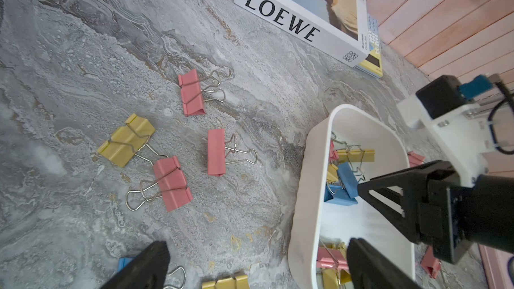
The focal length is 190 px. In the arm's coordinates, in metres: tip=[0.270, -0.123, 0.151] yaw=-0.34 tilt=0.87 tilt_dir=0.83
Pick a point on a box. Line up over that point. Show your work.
Box: at (302, 199)
Going straight down, the gripper lands at: (206, 222)
Offset right in the image ~ 0.114 m
Offset up in the image ~ 0.023 m
Image right, in the arm's axes = (cos(yaw), sin(yaw)) = (cos(-0.34), sin(-0.34)) = (0.943, -0.333)
Image up, in the arm's axes = (-sin(yaw), cos(yaw)) = (0.333, 0.943)
Move = offset right * image right + offset up * image up = 0.114 * (0.943, -0.333) + 0.023 * (0.333, 0.943) = (0.115, -0.016) m
Target = tip + move = (0.270, -0.123) + (0.115, -0.016) = (0.385, -0.139) m
Length of the move = sqrt(0.115**2 + (-0.016)**2) = 0.116 m
Lined up already (within 0.02 m)? 0.116 >= 0.02, so no
